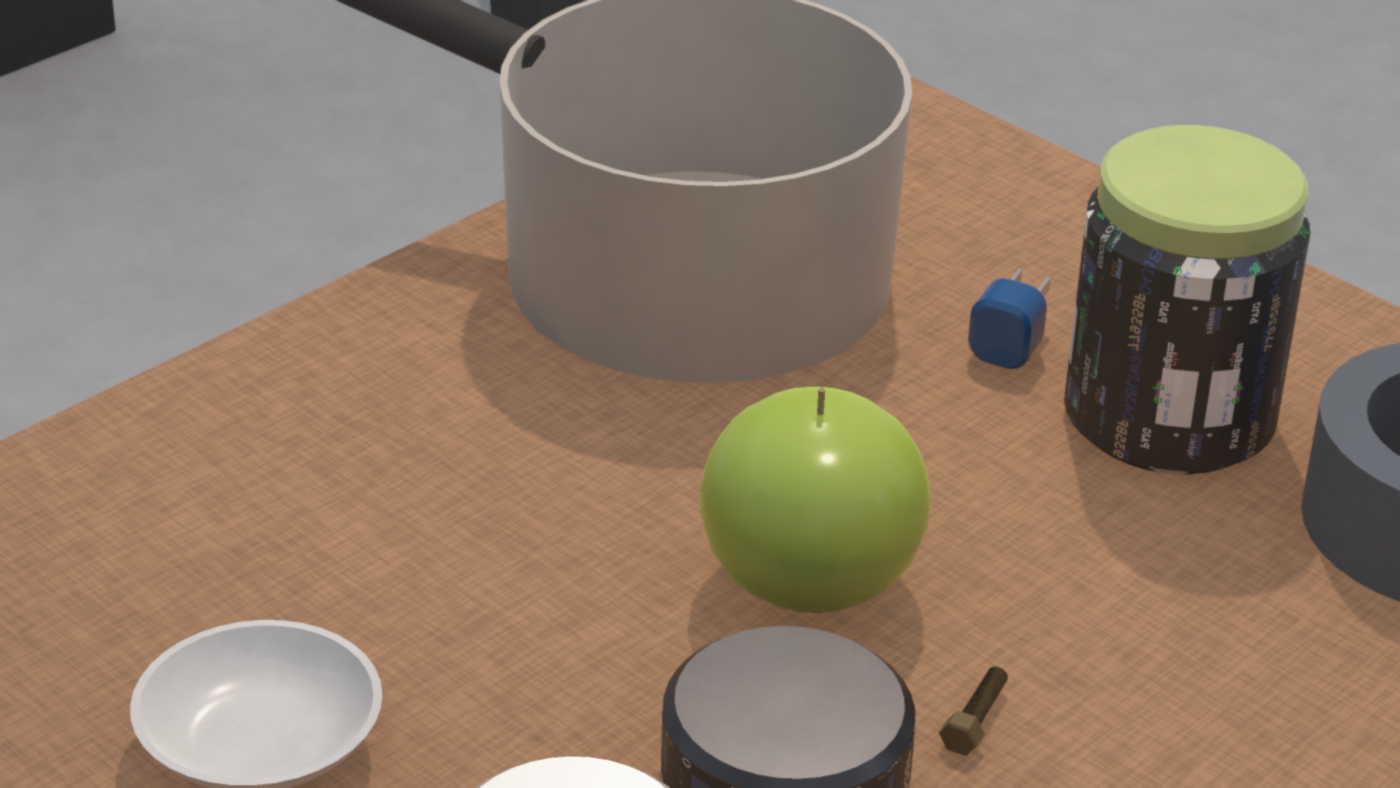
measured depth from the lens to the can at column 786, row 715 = 96 cm
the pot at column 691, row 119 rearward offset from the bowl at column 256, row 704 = 29 cm
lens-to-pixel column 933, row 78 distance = 330 cm
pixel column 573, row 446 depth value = 114 cm
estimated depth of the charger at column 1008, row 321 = 117 cm
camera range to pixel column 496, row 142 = 316 cm
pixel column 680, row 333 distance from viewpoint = 116 cm
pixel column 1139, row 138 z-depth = 112 cm
